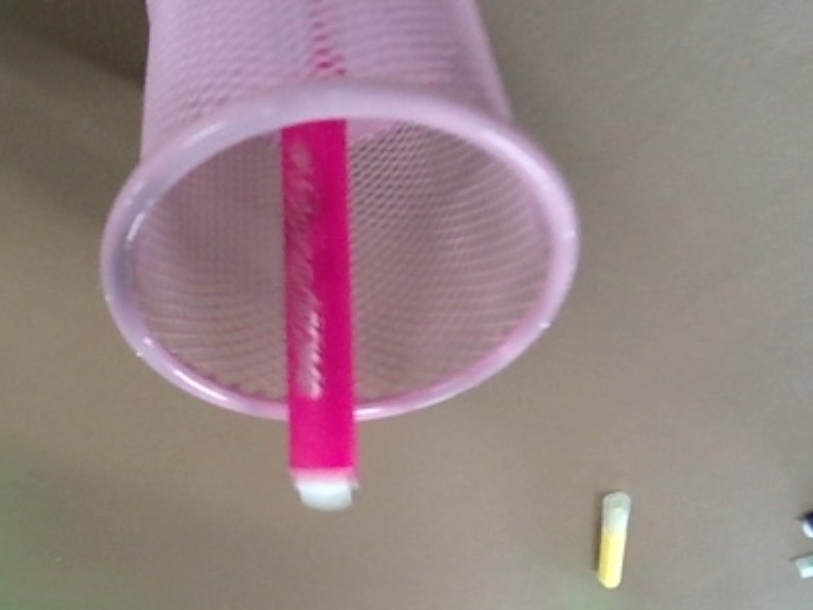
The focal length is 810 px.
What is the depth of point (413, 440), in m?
0.393
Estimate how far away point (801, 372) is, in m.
0.385
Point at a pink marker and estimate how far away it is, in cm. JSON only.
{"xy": [318, 252], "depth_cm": 16.6}
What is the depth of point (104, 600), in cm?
51.3
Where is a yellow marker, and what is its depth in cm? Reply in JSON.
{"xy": [619, 503], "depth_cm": 47.4}
